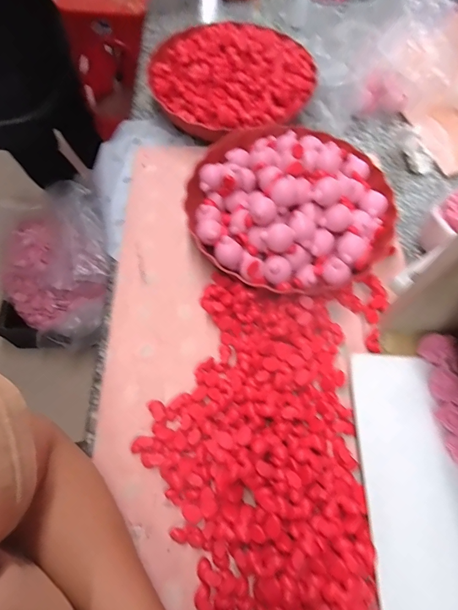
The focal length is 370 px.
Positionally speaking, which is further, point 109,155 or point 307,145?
point 109,155

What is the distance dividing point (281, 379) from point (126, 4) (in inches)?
52.17

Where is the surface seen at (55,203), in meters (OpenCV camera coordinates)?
(-0.485, -0.283, 1.035)

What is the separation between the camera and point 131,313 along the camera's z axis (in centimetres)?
41.4

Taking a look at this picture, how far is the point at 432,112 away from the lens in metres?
0.56

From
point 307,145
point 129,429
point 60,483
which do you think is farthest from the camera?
point 307,145

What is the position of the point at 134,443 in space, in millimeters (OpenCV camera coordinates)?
(-90, 133, 348)

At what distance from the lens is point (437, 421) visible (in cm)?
34.4

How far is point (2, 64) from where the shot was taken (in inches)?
30.99

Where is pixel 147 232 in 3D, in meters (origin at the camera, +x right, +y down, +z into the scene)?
(-0.102, -0.091, 0.466)

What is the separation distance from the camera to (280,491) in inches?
12.27

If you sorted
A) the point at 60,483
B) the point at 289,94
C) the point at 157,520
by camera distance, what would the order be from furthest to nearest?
the point at 289,94 → the point at 157,520 → the point at 60,483

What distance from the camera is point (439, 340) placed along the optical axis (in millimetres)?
378

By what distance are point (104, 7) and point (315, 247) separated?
123.4cm

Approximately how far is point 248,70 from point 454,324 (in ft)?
1.36

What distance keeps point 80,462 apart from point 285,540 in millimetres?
183

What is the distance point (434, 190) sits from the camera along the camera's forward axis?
0.51 m

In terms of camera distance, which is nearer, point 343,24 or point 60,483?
point 60,483

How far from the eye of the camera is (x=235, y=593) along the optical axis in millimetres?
288

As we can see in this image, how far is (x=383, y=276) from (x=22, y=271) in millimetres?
1015

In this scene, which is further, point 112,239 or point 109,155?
point 109,155

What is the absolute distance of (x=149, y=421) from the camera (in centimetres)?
36.3

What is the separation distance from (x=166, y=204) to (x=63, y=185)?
699 millimetres
